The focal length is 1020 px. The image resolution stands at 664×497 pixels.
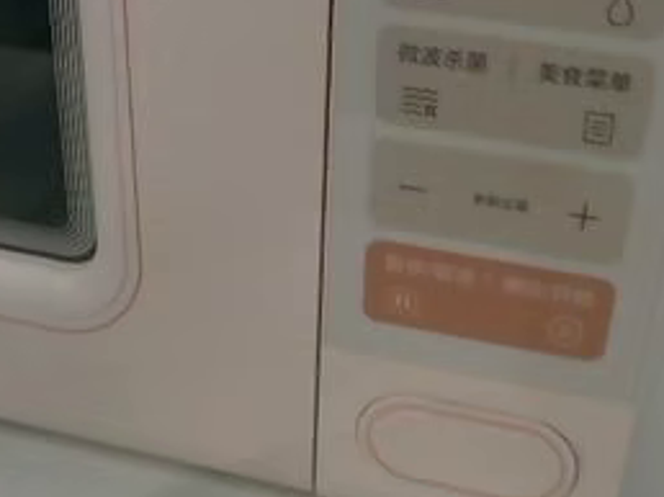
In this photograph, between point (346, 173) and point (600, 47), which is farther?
point (346, 173)

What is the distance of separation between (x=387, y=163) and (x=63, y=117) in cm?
8.4

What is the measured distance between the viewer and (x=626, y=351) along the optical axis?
233 mm

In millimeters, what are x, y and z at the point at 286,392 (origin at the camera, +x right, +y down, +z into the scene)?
(-12, 38, 269)

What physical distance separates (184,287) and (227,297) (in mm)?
12

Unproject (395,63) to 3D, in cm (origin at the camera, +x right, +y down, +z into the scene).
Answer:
(1.4, -4.0, 21.5)

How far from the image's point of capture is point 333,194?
0.24 meters

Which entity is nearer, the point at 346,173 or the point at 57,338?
the point at 346,173

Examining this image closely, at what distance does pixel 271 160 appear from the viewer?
236 millimetres

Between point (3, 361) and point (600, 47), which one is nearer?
point (600, 47)

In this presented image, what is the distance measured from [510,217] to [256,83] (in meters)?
0.06

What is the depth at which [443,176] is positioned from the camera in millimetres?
225

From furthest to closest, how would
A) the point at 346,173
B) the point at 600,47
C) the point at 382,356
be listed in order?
1. the point at 382,356
2. the point at 346,173
3. the point at 600,47

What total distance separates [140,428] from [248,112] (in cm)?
10.8

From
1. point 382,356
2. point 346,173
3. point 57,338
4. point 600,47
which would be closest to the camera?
point 600,47

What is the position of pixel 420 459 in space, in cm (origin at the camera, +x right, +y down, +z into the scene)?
(2.3, 5.5, 26.7)

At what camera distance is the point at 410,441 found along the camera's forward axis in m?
0.27

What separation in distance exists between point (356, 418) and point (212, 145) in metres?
0.08

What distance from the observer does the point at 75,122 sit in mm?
251

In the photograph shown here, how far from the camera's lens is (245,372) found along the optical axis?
0.886 feet

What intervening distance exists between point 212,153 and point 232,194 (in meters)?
0.01

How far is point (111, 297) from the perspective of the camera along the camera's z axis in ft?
0.89

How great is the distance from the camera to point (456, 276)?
236mm
